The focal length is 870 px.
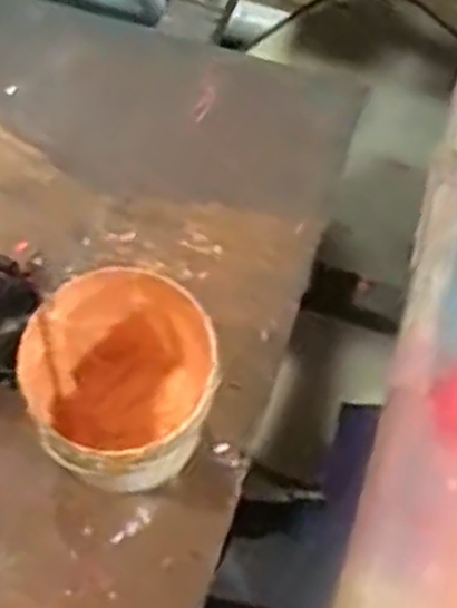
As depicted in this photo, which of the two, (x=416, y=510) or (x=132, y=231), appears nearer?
(x=416, y=510)

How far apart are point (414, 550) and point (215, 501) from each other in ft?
0.459

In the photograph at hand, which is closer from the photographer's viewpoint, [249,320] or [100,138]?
[249,320]

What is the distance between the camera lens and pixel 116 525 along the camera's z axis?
2.089 feet

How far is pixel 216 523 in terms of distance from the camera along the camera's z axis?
0.638 m

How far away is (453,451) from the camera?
0.645 metres

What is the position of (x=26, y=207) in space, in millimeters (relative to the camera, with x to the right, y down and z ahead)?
(-184, -88, 781)

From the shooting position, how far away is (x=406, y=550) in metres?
0.611

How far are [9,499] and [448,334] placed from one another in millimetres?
367

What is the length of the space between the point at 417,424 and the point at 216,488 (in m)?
0.150

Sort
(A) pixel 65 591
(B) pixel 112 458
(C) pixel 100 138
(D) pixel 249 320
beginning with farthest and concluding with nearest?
(C) pixel 100 138 > (D) pixel 249 320 > (A) pixel 65 591 > (B) pixel 112 458

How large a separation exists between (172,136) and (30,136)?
14.3 cm

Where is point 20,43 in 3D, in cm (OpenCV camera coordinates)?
(-21.3, -26.5, 85.7)

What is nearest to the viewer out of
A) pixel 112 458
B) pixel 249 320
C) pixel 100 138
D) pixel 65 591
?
pixel 112 458

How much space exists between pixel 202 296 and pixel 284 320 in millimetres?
70

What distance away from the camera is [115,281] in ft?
1.957

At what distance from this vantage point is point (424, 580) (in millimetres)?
608

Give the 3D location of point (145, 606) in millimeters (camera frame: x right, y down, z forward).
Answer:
(-56, 201, 615)

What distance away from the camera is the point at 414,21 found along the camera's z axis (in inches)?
62.08

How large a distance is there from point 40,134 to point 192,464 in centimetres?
37.1

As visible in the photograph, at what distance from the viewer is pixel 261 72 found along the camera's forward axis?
85.4 cm

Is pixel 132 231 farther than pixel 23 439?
Yes

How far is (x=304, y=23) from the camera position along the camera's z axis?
1.515 metres
